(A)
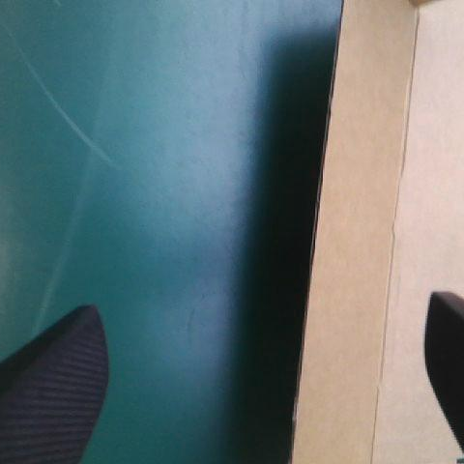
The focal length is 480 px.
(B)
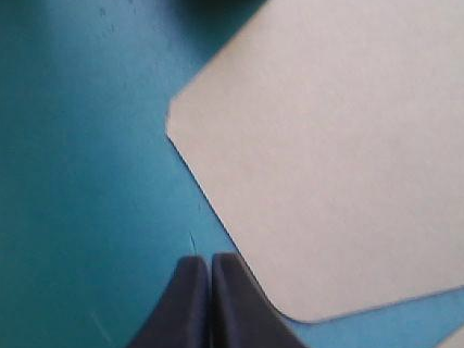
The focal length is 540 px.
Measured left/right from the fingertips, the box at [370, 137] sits 0.08 m to the right.
